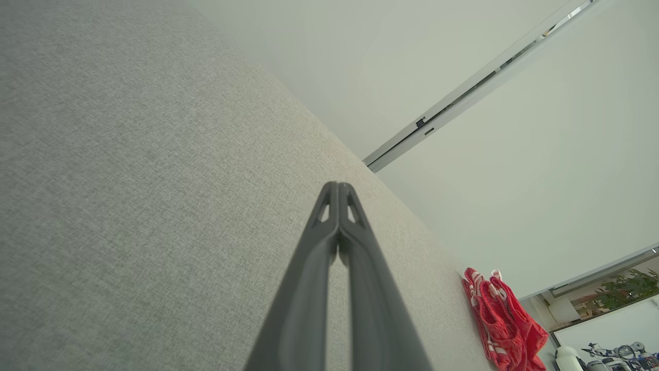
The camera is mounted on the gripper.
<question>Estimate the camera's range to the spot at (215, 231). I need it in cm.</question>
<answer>20.0 cm</answer>
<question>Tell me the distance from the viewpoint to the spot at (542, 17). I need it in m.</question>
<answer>0.635 m</answer>
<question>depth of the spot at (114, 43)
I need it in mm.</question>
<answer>232 mm</answer>
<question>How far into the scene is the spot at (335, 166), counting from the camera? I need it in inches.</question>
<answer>15.9 in</answer>
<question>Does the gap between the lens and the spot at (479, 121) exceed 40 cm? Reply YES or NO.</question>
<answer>YES</answer>
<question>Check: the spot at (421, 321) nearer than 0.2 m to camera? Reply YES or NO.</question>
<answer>NO</answer>
